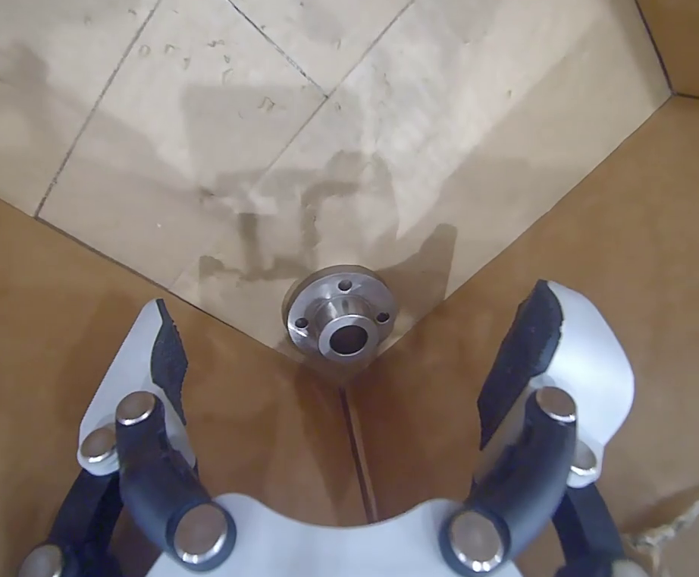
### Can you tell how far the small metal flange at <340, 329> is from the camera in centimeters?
20.8 centimetres.

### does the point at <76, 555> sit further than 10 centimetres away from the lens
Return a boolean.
False

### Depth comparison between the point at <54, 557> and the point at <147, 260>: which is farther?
The point at <147, 260>.

